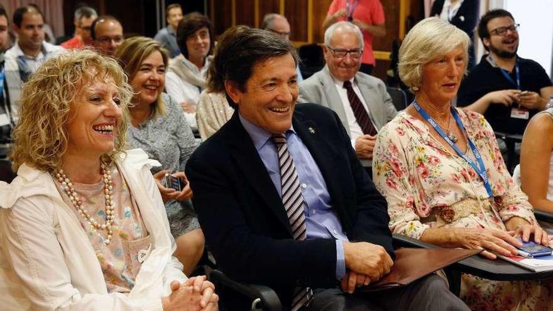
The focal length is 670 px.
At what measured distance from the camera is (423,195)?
8.04ft

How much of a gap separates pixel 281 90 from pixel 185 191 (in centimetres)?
100

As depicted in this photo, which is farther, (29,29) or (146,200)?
(29,29)

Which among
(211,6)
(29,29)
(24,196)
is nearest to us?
(24,196)

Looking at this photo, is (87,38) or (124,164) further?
(87,38)

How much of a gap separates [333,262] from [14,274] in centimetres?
86

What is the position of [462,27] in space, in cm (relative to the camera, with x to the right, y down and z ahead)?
(156, -107, 561)

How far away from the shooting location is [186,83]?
15.8ft

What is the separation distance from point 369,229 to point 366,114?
1.98 metres

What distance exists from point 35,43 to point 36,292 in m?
4.32

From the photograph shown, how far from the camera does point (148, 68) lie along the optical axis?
3.21 metres

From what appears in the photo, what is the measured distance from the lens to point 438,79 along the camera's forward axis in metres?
2.55

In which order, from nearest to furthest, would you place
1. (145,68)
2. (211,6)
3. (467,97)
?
(145,68) → (467,97) → (211,6)

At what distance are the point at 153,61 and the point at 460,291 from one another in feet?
5.82

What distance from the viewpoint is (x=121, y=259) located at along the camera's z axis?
6.26 feet

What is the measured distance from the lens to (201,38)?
490 centimetres

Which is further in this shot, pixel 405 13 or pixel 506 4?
pixel 405 13

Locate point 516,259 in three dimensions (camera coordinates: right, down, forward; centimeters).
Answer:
(73, 32, 205)

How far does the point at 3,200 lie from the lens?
172 cm

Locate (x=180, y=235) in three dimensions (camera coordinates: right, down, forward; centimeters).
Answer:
(-43, 35, 298)

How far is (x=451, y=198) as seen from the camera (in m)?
2.43

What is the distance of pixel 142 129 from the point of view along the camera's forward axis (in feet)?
10.1

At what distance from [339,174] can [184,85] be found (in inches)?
111
